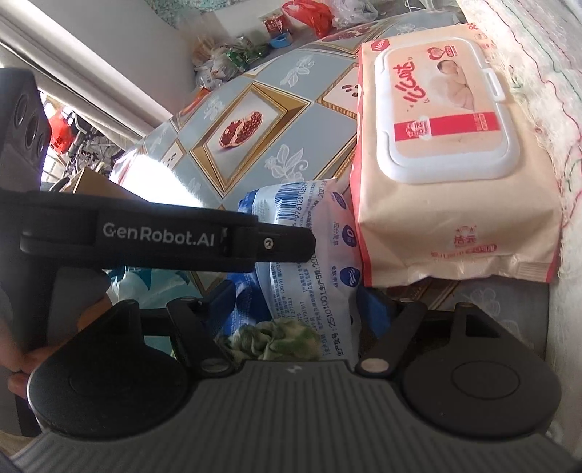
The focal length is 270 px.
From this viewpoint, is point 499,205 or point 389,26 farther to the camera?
point 389,26

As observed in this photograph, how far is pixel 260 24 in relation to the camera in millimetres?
1219

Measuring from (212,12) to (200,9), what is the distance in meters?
0.072

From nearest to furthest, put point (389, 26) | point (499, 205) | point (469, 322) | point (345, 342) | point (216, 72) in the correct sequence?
point (469, 322) < point (499, 205) < point (345, 342) < point (389, 26) < point (216, 72)

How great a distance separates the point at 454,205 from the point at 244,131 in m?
0.236

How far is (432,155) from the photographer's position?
4.33 inches

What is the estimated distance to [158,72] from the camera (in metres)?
1.177

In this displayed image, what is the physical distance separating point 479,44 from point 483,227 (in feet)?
0.362

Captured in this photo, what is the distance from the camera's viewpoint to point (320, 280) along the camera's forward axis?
116 millimetres

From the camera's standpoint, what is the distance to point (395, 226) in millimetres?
115

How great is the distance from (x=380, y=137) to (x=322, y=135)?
96 mm

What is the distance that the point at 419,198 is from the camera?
110mm

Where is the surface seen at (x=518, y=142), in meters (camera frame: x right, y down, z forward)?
(0.099, -0.035, 0.086)

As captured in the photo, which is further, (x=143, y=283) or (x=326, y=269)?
(x=143, y=283)

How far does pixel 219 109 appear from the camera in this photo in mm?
339

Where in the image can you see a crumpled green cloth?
(270, 338)

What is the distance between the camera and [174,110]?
1.290 metres

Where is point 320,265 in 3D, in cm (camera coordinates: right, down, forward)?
(1.2, 1.9, 12.1)
